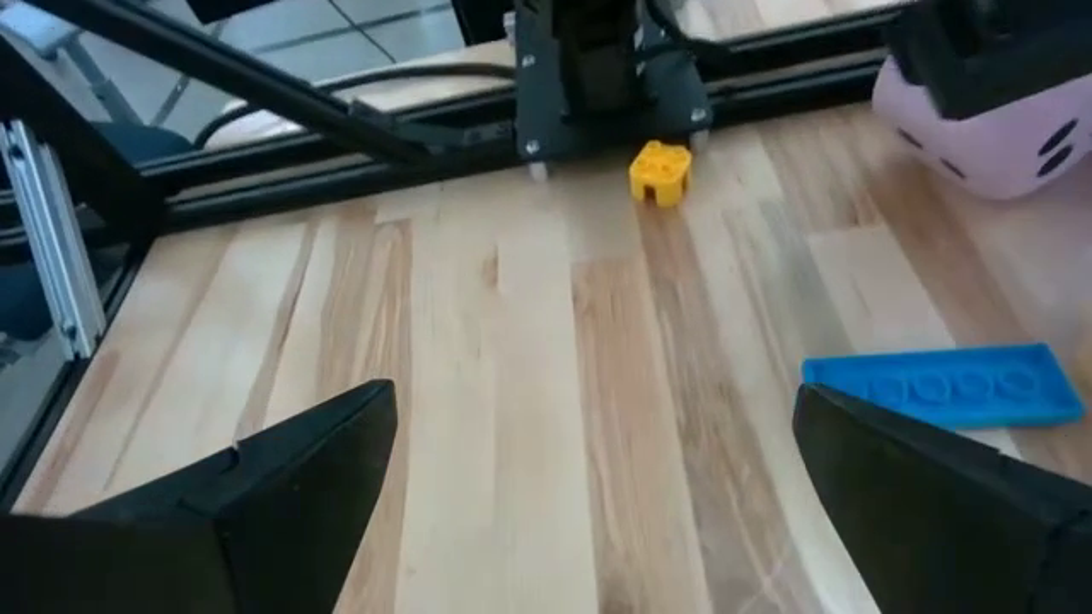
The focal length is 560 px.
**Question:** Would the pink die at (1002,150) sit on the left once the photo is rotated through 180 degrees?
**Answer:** Yes

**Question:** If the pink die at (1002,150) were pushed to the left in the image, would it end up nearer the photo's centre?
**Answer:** Yes

